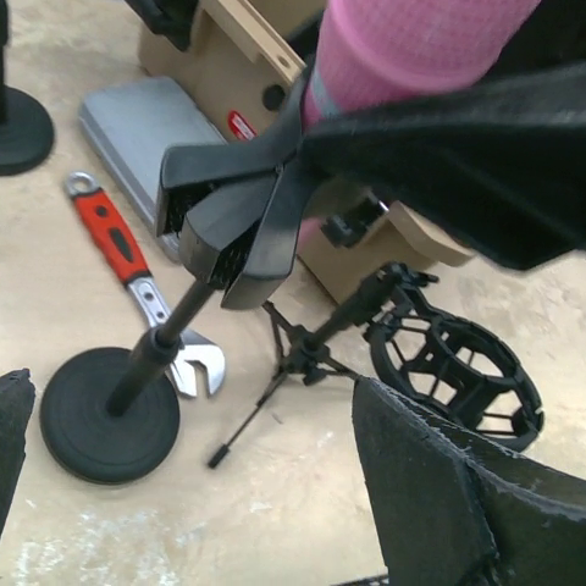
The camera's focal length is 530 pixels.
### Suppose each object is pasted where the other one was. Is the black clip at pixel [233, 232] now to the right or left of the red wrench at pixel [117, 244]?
left

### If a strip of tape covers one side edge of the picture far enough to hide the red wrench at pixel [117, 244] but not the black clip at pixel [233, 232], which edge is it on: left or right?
left

